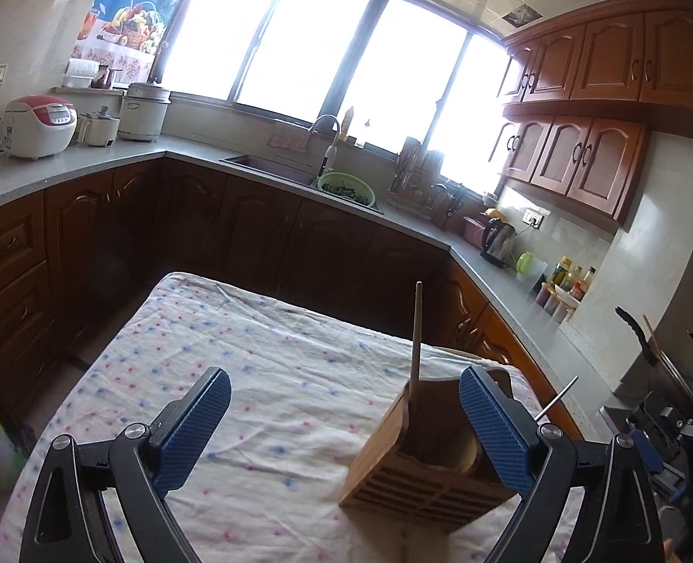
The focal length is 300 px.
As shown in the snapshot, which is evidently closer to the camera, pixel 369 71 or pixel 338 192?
pixel 338 192

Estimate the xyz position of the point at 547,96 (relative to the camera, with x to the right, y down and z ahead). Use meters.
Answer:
(0.976, -0.898, 1.013)

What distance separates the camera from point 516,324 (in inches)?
31.12

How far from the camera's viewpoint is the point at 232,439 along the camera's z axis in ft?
0.893

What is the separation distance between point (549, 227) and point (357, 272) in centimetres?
112.1

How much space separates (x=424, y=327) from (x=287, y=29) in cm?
207.0

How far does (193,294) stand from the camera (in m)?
0.455

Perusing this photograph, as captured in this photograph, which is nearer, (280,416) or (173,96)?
(280,416)

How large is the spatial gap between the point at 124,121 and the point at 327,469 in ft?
5.377

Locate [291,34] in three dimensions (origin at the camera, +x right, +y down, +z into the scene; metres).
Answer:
(-0.359, -1.665, 1.507)

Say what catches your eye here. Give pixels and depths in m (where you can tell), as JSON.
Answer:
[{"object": "green colander", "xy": [345, 189]}, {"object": "flowered tablecloth", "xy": [269, 355], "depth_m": 0.409}, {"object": "wooden handle", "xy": [416, 340]}, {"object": "kettle", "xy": [499, 243], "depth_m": 1.424}, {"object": "wooden utensil holder", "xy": [430, 458]}, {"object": "wok", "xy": [670, 375]}]

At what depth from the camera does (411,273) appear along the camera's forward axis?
56.08 inches

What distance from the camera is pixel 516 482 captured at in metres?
0.061

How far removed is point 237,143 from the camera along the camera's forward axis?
64.99 inches

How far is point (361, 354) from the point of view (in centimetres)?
48.5

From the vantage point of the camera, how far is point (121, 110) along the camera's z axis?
1.007 m

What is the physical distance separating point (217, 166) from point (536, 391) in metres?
1.431

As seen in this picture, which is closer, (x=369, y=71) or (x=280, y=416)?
(x=280, y=416)
